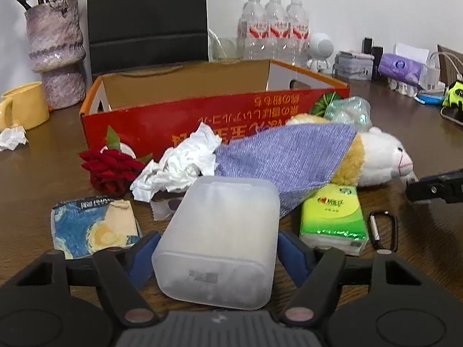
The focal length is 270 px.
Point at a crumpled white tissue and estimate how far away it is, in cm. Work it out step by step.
Position in the image: (181, 165)
Edges: (138, 200), (221, 138)
Size in the image = sqrt((221 - 138)**2 + (200 - 138)**2) = 104 px
Real size ~ 9.6 cm
Depth = focal length * real size / size in the image = 270 * 9.6 / 104 = 24.9 cm
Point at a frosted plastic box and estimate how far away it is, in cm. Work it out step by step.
Position in the image: (218, 242)
Edges: (164, 232), (276, 248)
Size in the image = sqrt((276 - 164)**2 + (248 - 232)**2) = 113 px
Real size ~ 5.6 cm
Depth = focal length * real size / size in the image = 270 * 5.6 / 113 = 13.4 cm
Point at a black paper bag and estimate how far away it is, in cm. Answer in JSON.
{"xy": [148, 7], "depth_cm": 48.5}
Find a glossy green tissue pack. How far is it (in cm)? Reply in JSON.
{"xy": [333, 216], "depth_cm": 18.8}
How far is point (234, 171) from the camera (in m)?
0.249
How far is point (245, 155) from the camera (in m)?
0.249
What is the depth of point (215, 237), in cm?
12.8
